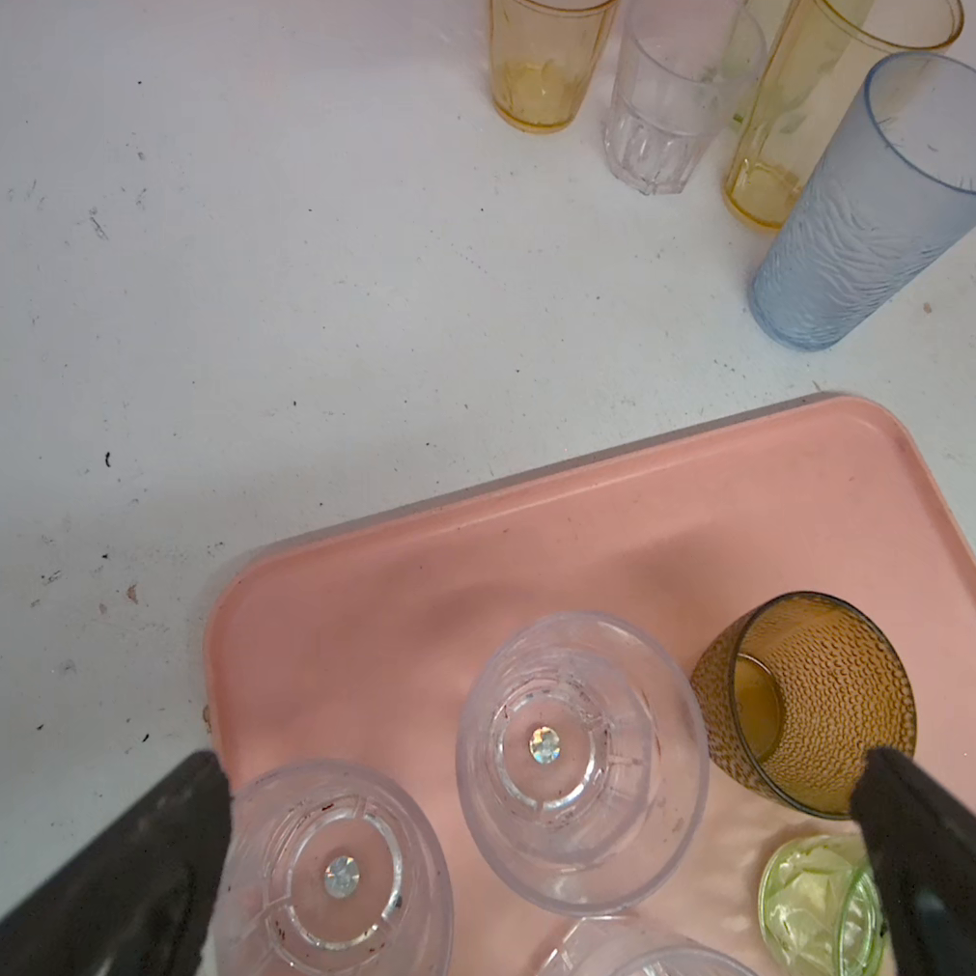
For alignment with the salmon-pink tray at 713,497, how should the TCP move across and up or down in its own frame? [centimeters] Move the gripper 9.6 cm right and 10.4 cm down.
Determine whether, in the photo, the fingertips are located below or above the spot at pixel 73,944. In the photo, the fingertips are above the spot at pixel 73,944.
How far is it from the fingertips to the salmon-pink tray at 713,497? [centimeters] That's about 27.4 cm.
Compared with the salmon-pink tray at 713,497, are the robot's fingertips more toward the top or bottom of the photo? The robot's fingertips are closer to the bottom edge than the salmon-pink tray at 713,497.
